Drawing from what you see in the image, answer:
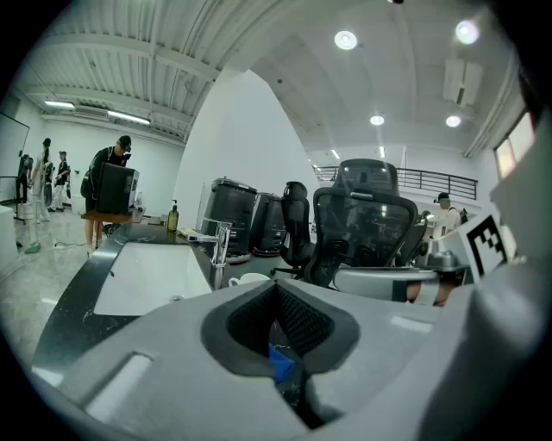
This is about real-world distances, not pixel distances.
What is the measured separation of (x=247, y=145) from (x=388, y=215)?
2.457 m

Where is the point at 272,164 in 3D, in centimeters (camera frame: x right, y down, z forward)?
(-7.6, -122.4, 282.1)

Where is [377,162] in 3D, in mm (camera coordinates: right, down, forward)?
(439, -246, 456)

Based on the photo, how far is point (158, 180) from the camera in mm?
3036

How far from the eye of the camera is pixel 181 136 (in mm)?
3186

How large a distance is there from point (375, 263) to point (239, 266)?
154.0 cm

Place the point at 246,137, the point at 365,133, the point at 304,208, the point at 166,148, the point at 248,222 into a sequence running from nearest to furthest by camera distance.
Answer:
the point at 304,208 < the point at 248,222 < the point at 246,137 < the point at 166,148 < the point at 365,133

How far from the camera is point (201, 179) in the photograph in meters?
1.114

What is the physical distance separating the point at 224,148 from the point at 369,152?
20.309ft

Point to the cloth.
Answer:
[280, 363]

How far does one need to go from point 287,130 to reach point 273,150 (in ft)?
3.153

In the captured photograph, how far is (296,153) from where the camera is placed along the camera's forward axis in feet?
11.487

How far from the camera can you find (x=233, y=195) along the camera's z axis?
1.510 metres

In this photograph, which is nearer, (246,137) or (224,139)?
(224,139)

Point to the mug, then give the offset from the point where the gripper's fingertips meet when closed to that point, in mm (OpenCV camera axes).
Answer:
[248, 278], offset (-75, 93, 187)

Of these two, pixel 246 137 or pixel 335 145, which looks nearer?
pixel 246 137

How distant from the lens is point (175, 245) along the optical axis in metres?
0.525

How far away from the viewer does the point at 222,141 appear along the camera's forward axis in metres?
1.840

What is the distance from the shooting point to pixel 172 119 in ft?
7.464
